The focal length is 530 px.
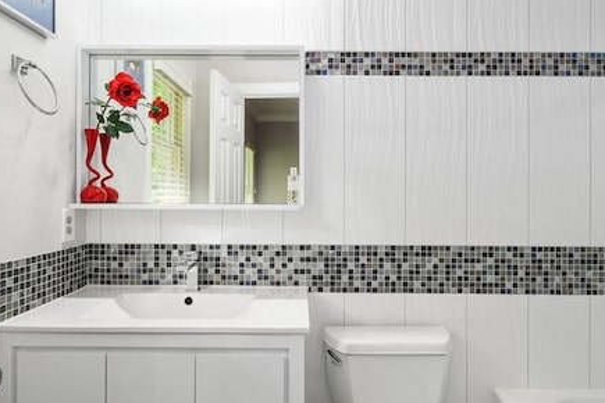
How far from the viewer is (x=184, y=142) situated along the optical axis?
2.13 meters

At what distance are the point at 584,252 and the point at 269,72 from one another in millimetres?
1498

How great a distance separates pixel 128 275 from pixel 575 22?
2139mm

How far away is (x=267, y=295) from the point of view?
208 centimetres

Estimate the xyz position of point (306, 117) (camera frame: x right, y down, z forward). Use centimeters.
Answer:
(2, -35, 219)

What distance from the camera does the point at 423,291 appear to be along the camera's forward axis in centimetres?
217

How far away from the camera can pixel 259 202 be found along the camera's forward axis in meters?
2.13

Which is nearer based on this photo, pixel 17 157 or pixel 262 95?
pixel 17 157

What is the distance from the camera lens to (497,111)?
2.15m

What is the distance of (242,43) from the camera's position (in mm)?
2192

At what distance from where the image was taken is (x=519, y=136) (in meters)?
2.14

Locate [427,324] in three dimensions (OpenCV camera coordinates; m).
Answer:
(0.52, 0.51, 2.16)

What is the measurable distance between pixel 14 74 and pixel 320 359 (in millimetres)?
1525

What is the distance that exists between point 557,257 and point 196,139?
1.56 metres

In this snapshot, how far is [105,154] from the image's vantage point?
2.13 m

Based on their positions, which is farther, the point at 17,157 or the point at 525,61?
the point at 525,61

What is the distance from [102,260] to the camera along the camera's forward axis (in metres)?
2.23

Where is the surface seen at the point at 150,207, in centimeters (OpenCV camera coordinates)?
(-60, 2, 210)

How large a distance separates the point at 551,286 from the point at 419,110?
915mm

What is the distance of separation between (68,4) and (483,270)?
6.47ft
